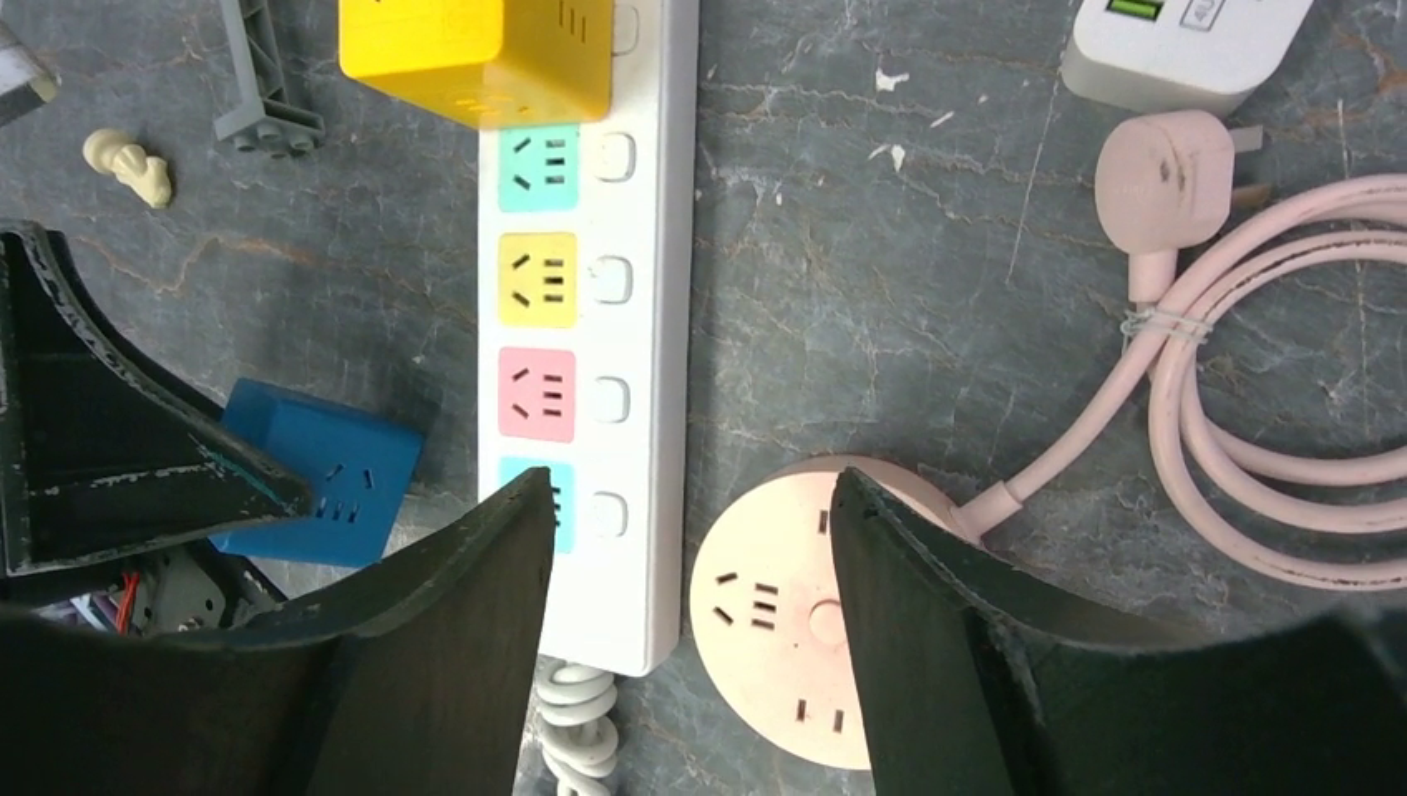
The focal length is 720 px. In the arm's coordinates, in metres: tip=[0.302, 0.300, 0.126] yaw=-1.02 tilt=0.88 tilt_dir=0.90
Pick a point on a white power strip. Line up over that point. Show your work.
White power strip: pixel (583, 183)
Spot straight below the gripper: (818, 424)
Error right in the image ≈ -0.077 m
Error up in the image ≈ 0.085 m
Image right, in the arm's axes = (cos(yaw), sin(yaw)) = (cos(-1.02), sin(-1.02)) = (0.523, -0.852)
Image up, in the arm's axes = (-sin(yaw), cos(yaw)) = (0.852, 0.523)
Move = error right * image right + error up * image up = -0.077 * (0.523, -0.852) + 0.085 * (0.852, 0.523) = (0.032, 0.110) m
Goal = tip + move = (0.302, 0.300) + (0.032, 0.110) = (0.334, 0.410) m
Distance to move = sqrt(0.032^2 + 0.110^2) = 0.115 m
Lined up already (within 0.02 m)? 0.115 >= 0.02, so no
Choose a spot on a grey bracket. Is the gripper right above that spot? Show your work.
Grey bracket: pixel (271, 125)
Spot straight below the gripper: (818, 424)
Error right in the image ≈ -0.238 m
Error up in the image ≈ 0.124 m
Image right, in the arm's axes = (cos(yaw), sin(yaw)) = (cos(-1.02), sin(-1.02)) = (0.523, -0.852)
Image up, in the arm's axes = (-sin(yaw), cos(yaw)) = (0.852, 0.523)
Move = error right * image right + error up * image up = -0.238 * (0.523, -0.852) + 0.124 * (0.852, 0.523) = (-0.019, 0.268) m
Goal = tip + move = (0.302, 0.300) + (-0.019, 0.268) = (0.283, 0.568) m
Distance to move = sqrt((-0.019)^2 + 0.268^2) = 0.269 m
Lined up (within 0.02 m)? 0.269 >= 0.02, so no
